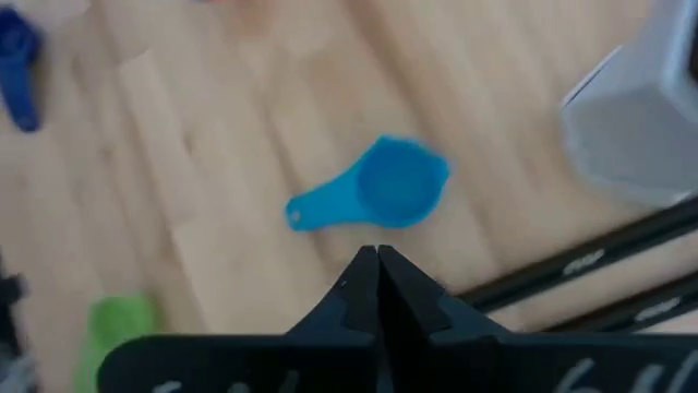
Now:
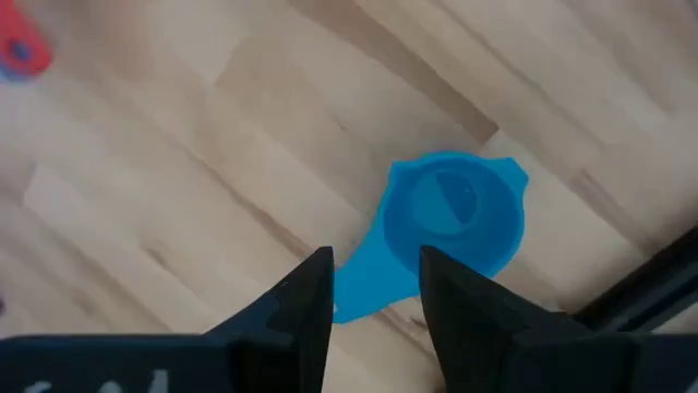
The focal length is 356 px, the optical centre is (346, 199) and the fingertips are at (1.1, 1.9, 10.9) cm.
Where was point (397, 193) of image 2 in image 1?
[376, 152]
